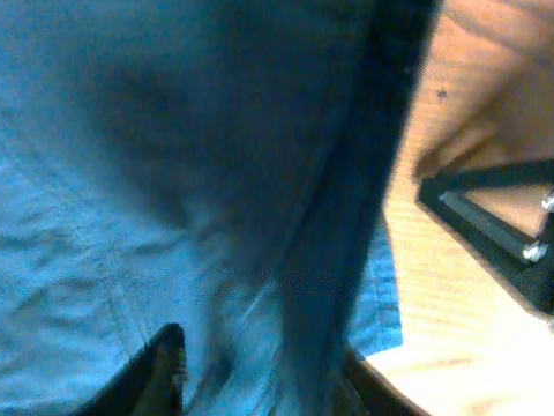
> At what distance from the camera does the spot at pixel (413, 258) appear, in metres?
0.238m, roughly.
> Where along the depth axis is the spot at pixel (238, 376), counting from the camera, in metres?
I'd say 0.241m.
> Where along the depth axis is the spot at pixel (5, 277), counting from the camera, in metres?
About 0.199m from the camera.
